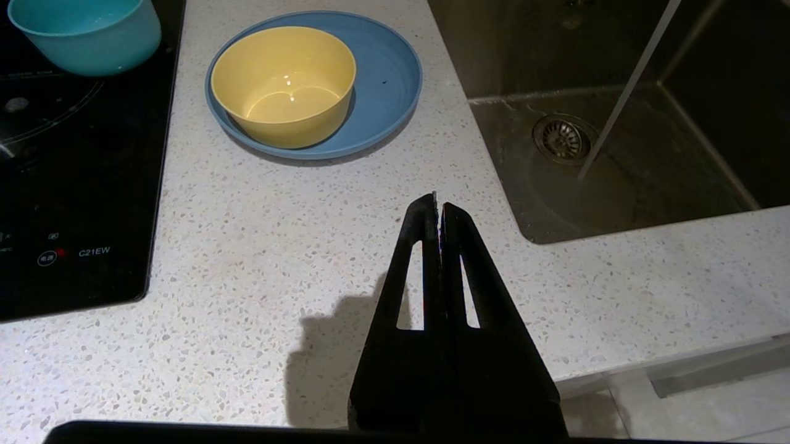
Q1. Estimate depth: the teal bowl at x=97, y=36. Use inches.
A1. 13.2 in

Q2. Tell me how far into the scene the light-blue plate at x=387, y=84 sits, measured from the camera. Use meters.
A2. 0.382 m

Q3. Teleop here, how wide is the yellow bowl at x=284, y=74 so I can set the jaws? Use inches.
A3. 4.8 in

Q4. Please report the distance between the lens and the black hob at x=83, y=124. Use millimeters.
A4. 352 mm

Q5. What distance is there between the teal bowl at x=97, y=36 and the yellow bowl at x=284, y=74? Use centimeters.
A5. 15.4 cm

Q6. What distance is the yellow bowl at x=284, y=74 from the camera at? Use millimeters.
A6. 374 mm

